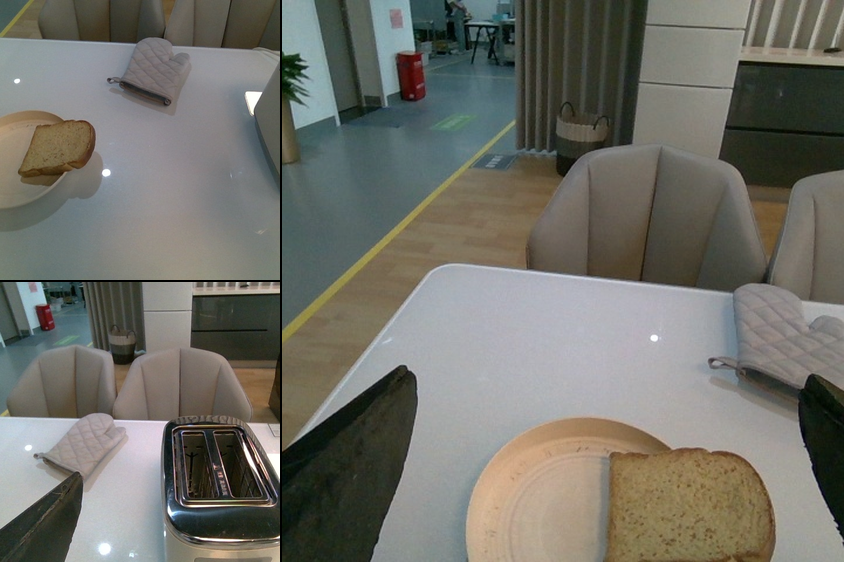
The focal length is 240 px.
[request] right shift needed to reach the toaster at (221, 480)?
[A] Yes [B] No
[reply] [A] Yes
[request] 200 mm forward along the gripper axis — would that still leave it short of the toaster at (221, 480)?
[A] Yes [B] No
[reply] [B] No
